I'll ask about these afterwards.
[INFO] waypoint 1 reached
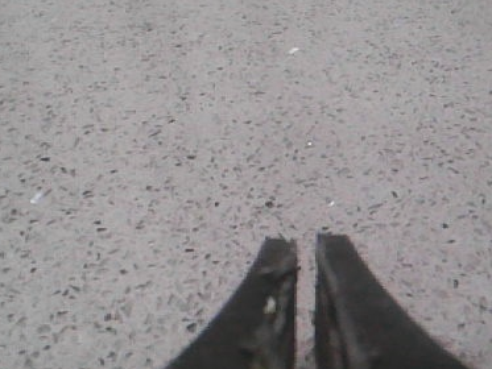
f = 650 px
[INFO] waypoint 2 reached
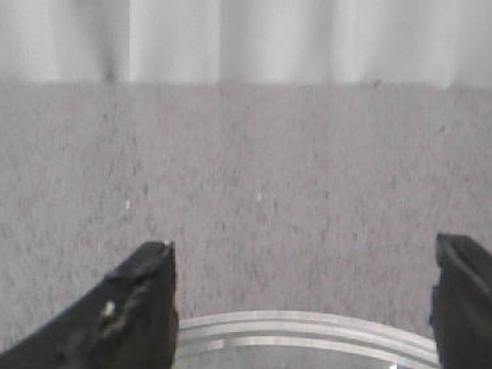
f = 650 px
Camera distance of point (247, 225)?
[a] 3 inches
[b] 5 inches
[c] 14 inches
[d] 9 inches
c
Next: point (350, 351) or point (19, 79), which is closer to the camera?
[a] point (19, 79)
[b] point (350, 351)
b
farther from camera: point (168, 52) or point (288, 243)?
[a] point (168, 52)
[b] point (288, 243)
a
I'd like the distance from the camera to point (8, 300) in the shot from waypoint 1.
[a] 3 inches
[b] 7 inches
b
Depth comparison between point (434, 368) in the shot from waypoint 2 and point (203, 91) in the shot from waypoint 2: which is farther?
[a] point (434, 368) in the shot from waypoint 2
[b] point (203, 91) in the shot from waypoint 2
b
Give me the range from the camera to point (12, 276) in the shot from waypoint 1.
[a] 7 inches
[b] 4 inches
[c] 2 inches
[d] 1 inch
a
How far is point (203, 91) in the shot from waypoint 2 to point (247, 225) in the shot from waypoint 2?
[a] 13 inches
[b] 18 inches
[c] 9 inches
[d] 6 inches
c
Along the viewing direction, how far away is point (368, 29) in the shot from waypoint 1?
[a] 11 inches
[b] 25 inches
a
